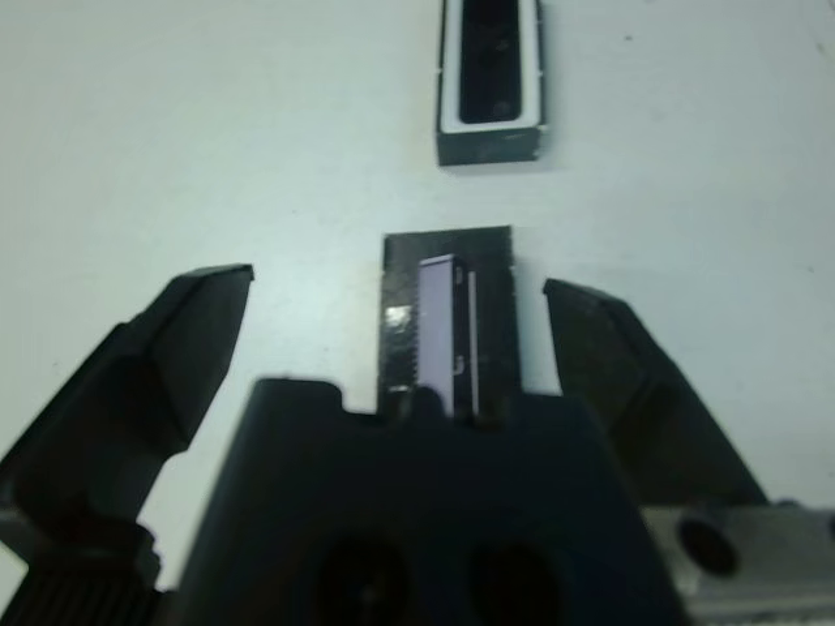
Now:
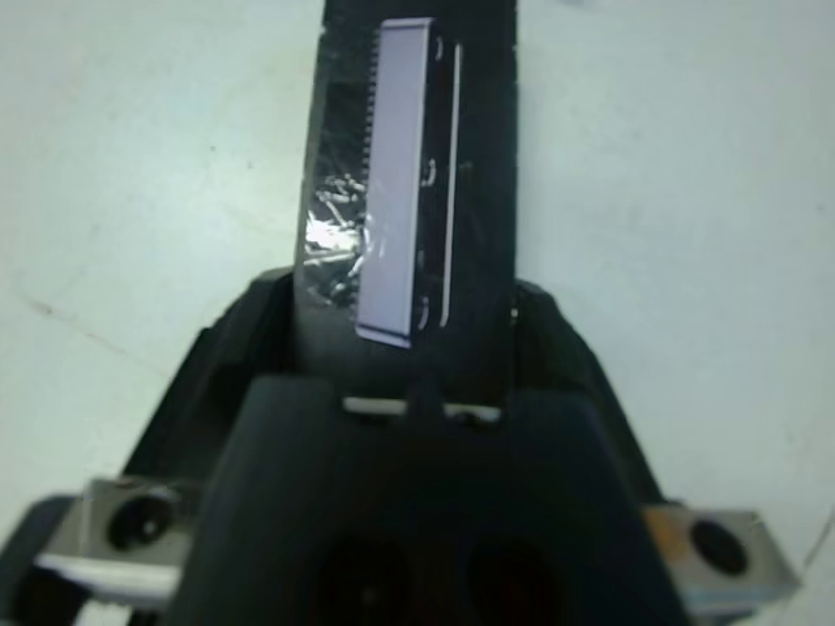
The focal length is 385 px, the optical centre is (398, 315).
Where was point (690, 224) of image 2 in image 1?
[690, 313]
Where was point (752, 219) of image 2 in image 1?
[744, 294]
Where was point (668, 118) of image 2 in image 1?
[647, 234]
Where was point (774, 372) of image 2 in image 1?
[801, 416]
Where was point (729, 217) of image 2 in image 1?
[723, 297]
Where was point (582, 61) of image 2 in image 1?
[566, 213]
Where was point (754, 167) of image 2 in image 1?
[734, 250]
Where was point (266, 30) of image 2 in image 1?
[347, 259]
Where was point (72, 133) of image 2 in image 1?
[247, 357]
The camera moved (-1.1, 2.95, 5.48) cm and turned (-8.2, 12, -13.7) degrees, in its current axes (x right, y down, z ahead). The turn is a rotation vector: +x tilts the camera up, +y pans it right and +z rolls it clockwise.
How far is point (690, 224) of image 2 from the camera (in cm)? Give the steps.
In image 1: (690, 313)
Lens distortion: small
Corrected for the turn = (690, 313) rotated by (8.2, -12, 13.7) degrees = (579, 314)
Disparity in x = 579 - 690 = -111 px
Pixels from centre = 579 - 398 = 181 px
Depth = (focal length * move right - pixels from centre * move ahead) / disparity = (385 * (-1.1) - 181 * 5.48) / (-111) = (-423.5 - 991.88) / (-111) = -1415.38 / (-111) = 12.8 cm
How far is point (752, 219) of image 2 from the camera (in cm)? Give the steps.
In image 1: (744, 294)
Lens distortion: small
Corrected for the turn = (744, 294) rotated by (8.2, -12, 13.7) degrees = (623, 308)
Disparity in x = 623 - 752 = -129 px
Pixels from centre = 623 - 398 = 225 px
Depth = (focal length * move right - pixels from centre * move ahead) / disparity = (385 * (-1.1) - 225 * 5.48) / (-129) = (-423.5 - 1233) / (-129) = -1656.5 / (-129) = 12.8 cm
